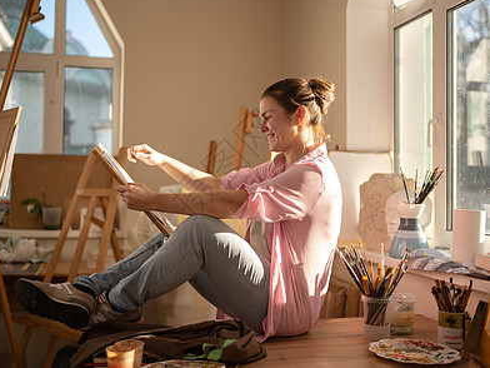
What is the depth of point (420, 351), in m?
1.634
